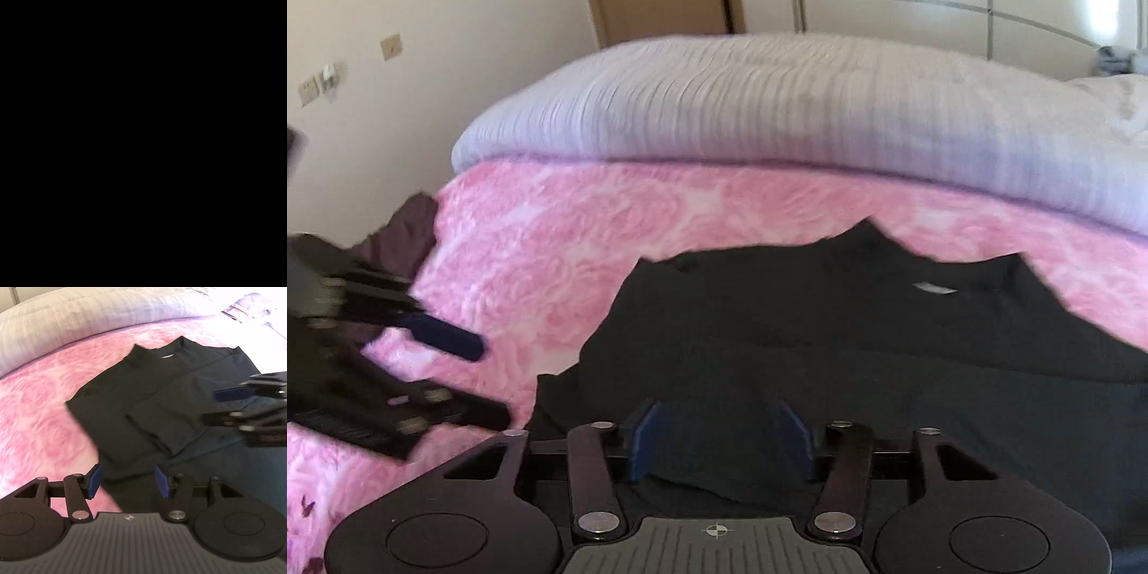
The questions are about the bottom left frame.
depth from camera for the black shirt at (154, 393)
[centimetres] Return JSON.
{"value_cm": 30.6}
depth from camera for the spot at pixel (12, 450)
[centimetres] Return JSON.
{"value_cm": 23.4}
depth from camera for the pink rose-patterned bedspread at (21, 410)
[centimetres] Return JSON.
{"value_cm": 28.2}
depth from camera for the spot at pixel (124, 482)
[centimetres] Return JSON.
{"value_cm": 21.8}
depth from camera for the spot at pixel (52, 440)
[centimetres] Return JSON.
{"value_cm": 24.8}
